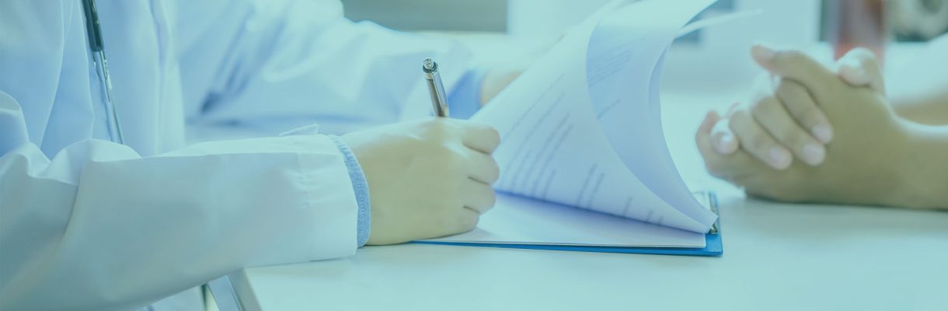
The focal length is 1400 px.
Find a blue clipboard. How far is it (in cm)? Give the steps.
Pixel: (681, 251)
Edges: (414, 242), (719, 237)
Span in the image = sqrt((719 - 414)^2 + (242 - 237)^2) = 305 px
Real span ≈ 22.4 cm
Depth = focal length * real span / span in the image = 1400 * 22.4 / 305 = 102.8 cm
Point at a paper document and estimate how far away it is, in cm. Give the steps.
Pixel: (568, 228)
Edges: (433, 239), (702, 237)
Span in the image = sqrt((702 - 433)^2 + (239 - 237)^2) = 269 px
Real span ≈ 20.7 cm
Depth = focal length * real span / span in the image = 1400 * 20.7 / 269 = 107.7 cm
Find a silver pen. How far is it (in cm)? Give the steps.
Pixel: (435, 89)
Edges: (427, 57), (444, 117)
Span in the image = sqrt((444 - 427)^2 + (117 - 57)^2) = 62 px
Real span ≈ 4.8 cm
Depth = focal length * real span / span in the image = 1400 * 4.8 / 62 = 108.4 cm
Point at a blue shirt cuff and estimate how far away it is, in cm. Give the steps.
Pixel: (358, 190)
Edges: (339, 137), (367, 241)
Span in the image = sqrt((367 - 339)^2 + (241 - 137)^2) = 108 px
Real span ≈ 8.1 cm
Depth = focal length * real span / span in the image = 1400 * 8.1 / 108 = 105.0 cm
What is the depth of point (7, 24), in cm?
105.3
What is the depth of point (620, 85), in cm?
108.1
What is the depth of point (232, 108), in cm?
161.7
